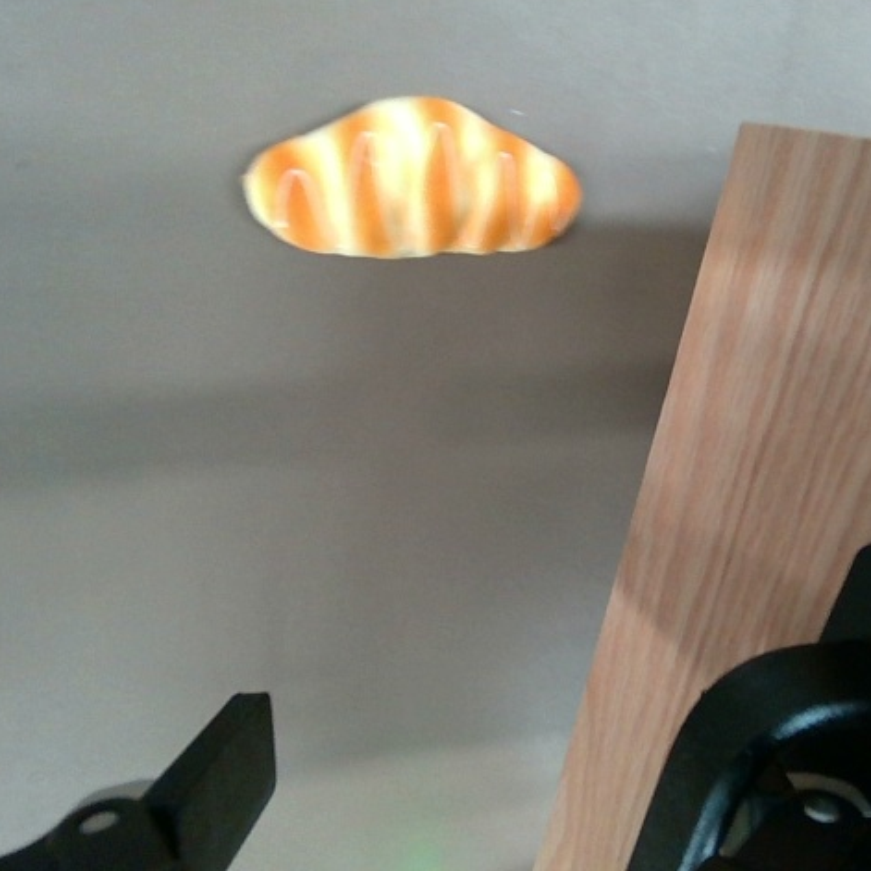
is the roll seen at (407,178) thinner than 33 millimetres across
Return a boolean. False
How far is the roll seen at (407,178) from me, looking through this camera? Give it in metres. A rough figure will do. 0.27 metres.
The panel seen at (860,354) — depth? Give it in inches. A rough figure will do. 5 inches.
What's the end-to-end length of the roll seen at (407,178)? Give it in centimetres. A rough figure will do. 13 centimetres.
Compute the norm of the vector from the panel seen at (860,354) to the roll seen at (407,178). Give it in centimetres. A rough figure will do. 20 centimetres.
